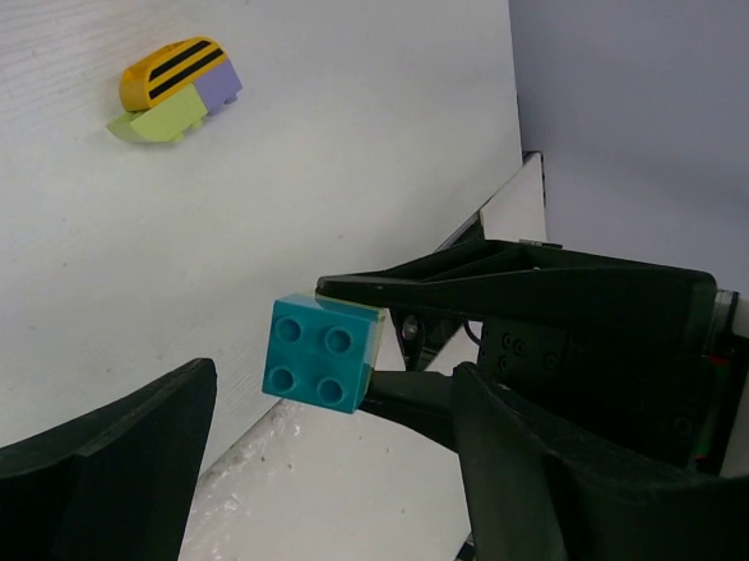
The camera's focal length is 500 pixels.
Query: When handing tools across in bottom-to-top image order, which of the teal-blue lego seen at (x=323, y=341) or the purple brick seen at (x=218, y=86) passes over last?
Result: The purple brick.
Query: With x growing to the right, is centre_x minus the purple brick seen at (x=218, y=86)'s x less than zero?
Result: No.
